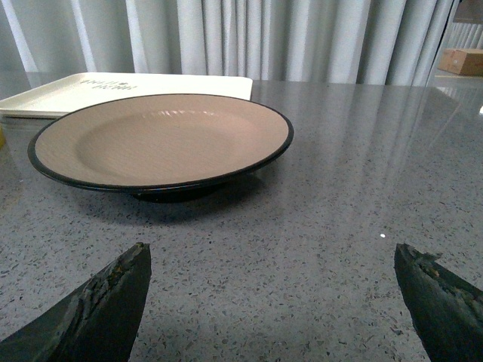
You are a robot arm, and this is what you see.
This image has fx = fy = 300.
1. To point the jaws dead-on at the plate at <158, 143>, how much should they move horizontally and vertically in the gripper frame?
Left 3.8 inches / down 2.0 inches.
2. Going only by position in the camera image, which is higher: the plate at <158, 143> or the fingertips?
The plate at <158, 143>.
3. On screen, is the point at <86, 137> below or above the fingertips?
Above.
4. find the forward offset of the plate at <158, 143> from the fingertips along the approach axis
8.6 inches.
